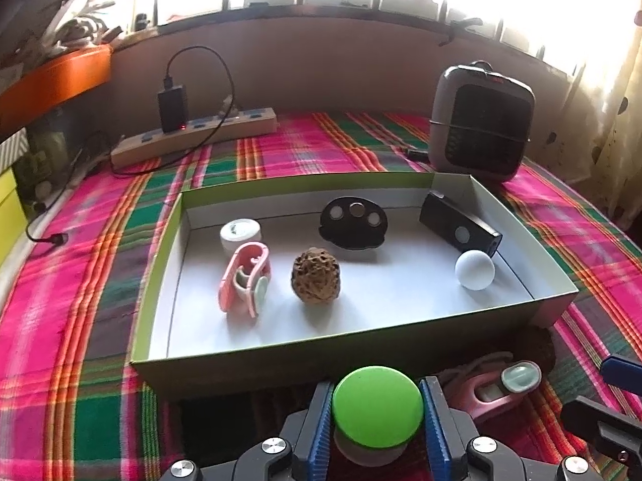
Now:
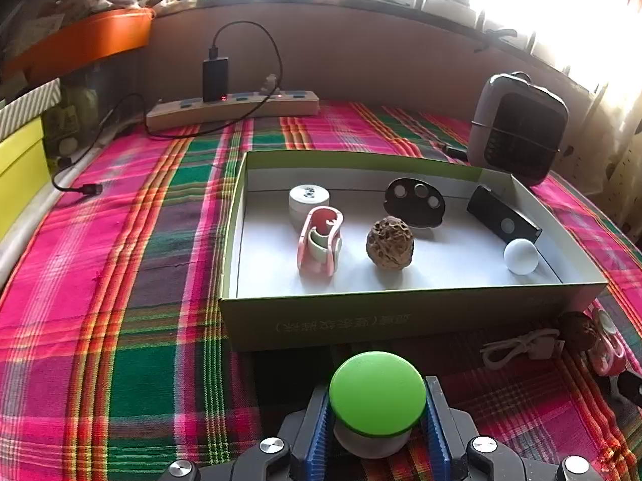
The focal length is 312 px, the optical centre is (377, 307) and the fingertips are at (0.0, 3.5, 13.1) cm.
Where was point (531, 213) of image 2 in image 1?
[493, 216]
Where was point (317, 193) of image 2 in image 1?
[245, 229]
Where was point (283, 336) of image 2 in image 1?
[200, 388]
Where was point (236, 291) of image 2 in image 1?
[165, 344]
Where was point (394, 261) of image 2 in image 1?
[316, 296]
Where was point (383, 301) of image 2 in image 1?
[293, 347]
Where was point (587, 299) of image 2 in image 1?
[555, 311]
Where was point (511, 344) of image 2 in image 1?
[447, 376]
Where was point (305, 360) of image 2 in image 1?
[226, 408]
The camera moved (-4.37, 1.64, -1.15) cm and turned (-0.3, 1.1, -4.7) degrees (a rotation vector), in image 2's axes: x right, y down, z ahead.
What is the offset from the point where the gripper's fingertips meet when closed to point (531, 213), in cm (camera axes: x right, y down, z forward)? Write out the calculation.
Same point in image 1: (493, 216)
Lens distortion: too large to triangulate
Depth by eye: about 24.7 cm
Right of the camera: about 13.9 cm
Down from the camera: about -8.4 cm
From the fingertips = (right, down, depth) - fingertips = (13.9, -8.4, 24.7) - (0.0, 3.5, 13.1) = (13.9, -11.9, 11.6) cm
Would the fingertips close on that exact spot? no
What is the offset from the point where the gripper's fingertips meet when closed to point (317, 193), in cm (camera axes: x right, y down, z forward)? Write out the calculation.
Same point in image 1: (245, 229)
Lens distortion: too large to triangulate
Depth by eye: about 19.5 cm
Right of the camera: about -4.0 cm
Down from the camera: about -7.6 cm
From the fingertips = (right, down, depth) - fingertips = (-4.0, -7.6, 19.5) - (0.0, 3.5, 13.1) = (-4.0, -11.1, 6.4) cm
Would the fingertips close on that exact spot? no
